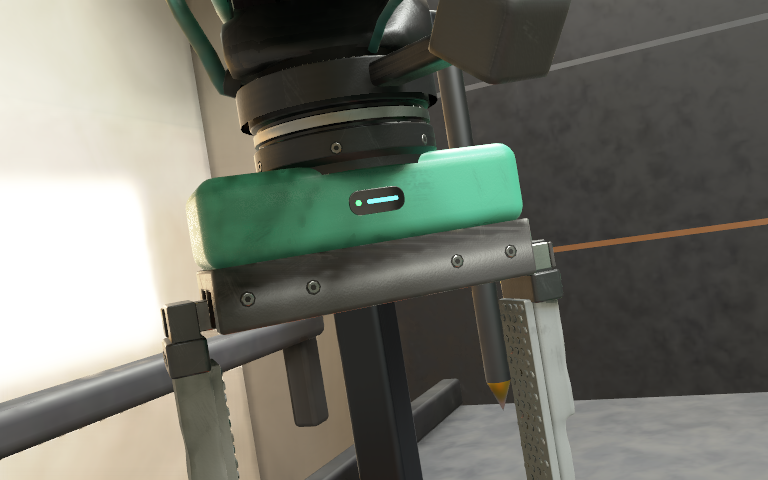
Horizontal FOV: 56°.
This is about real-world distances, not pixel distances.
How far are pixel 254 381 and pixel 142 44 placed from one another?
1.376 meters

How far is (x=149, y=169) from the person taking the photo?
2.644 metres

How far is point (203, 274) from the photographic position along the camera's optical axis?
0.776ft

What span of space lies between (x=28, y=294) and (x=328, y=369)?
111.8 centimetres

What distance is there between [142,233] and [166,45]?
77.7 centimetres

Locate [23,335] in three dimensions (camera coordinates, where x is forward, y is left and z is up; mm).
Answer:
(2088, 1037, -275)

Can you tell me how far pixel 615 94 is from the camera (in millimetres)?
1672

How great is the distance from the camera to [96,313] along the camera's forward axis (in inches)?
91.95

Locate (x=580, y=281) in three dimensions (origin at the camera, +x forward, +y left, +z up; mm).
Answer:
(1738, -470, -99)

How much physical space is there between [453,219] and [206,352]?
0.298ft

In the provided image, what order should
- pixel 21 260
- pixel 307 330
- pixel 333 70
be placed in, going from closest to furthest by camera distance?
pixel 333 70 < pixel 307 330 < pixel 21 260

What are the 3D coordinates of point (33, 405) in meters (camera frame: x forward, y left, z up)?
(0.458, 0.221, -0.104)

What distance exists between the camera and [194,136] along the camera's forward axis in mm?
2900

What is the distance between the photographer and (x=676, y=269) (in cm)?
164.6

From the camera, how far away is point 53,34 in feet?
7.665

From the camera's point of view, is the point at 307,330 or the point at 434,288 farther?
the point at 307,330

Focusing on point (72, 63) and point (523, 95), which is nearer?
point (523, 95)

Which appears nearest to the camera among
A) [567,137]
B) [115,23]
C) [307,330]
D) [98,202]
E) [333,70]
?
[333,70]

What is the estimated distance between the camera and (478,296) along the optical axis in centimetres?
45.6

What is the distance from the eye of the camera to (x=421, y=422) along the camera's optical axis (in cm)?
92.7

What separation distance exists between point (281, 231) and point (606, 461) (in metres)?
0.629

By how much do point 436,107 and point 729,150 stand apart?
0.692 metres
